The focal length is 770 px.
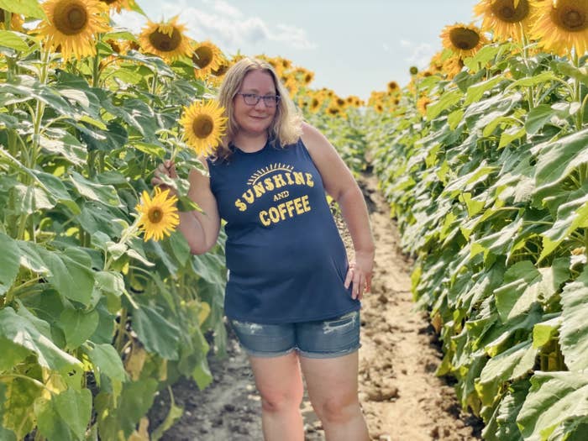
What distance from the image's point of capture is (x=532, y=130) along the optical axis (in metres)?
2.34

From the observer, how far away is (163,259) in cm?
310

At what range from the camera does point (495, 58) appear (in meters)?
3.52

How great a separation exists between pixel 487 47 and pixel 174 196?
139cm

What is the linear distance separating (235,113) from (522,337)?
4.34 feet

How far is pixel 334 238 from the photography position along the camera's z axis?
9.65 ft

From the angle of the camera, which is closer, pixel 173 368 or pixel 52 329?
pixel 52 329

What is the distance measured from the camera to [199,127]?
2777 millimetres

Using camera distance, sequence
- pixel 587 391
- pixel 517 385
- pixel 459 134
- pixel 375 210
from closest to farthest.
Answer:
pixel 587 391 < pixel 517 385 < pixel 459 134 < pixel 375 210

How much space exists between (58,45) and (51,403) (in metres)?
1.17

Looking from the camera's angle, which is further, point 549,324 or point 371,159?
point 371,159

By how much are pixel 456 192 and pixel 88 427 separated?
1836 millimetres

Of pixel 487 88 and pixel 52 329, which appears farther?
pixel 487 88

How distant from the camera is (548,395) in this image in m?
1.96

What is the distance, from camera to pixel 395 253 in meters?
8.64

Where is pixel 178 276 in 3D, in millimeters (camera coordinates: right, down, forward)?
(-566, 276, 3787)

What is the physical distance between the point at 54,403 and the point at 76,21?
118 cm

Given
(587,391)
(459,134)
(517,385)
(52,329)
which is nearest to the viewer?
(587,391)

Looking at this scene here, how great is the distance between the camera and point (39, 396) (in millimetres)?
2145

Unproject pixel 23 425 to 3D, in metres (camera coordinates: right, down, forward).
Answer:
(-0.77, 0.58, 2.19)

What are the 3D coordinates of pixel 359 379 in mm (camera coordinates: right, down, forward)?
(412, 1005, 4891)

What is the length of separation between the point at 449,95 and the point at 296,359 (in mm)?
1332

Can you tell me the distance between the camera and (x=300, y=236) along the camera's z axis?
2.85m
